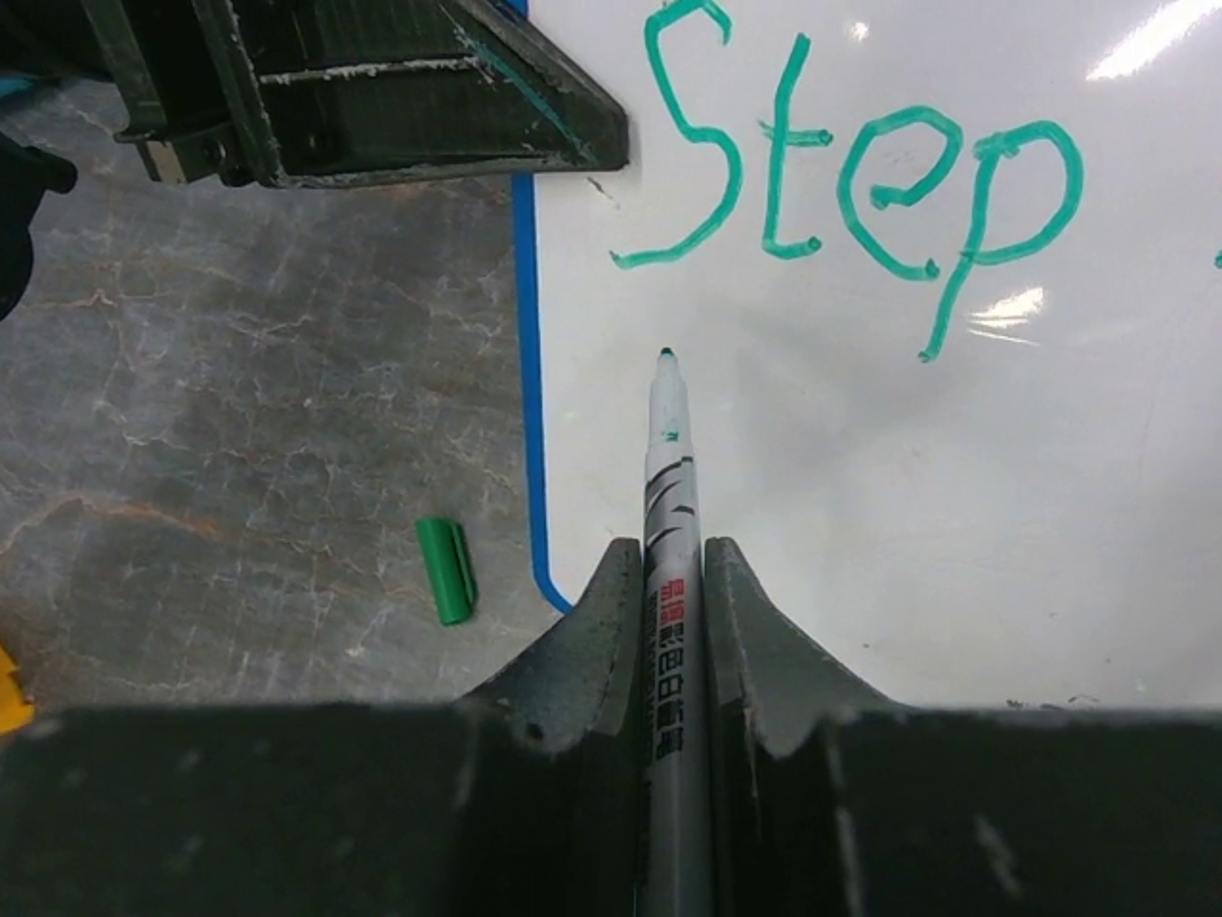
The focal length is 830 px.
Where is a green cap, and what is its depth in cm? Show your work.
Pixel: (440, 533)
Opposite edges: (436, 519), (462, 621)
Apparent size = sqrt((462 - 436)^2 + (621 - 519)^2) = 105 px
Real size: about 4.0 cm
Depth = focal length * real size / apparent size = 830 * 4.0 / 105 = 31.6 cm
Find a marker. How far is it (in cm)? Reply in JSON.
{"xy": [682, 600], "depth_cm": 10.8}
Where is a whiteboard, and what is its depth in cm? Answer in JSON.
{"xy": [1144, 505], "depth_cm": 20.2}
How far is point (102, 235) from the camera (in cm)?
38.2
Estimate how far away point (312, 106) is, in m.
0.190
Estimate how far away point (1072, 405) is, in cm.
19.4
